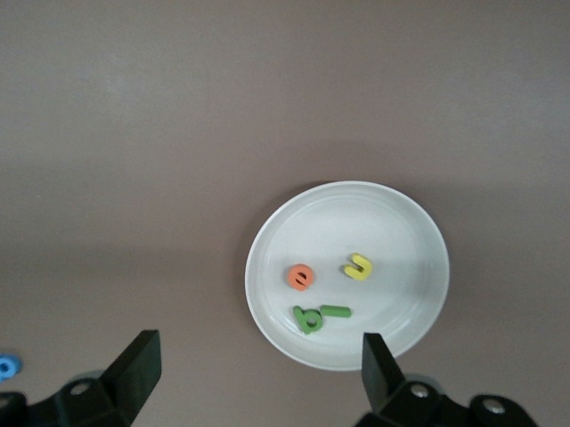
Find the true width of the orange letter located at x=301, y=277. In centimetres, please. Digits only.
2.6
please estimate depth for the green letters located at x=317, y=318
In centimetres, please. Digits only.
35.9
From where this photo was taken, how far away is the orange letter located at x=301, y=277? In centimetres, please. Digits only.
34.8
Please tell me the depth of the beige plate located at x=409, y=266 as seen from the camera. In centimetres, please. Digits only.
34.7
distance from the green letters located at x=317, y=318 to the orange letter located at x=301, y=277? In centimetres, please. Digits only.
4.9
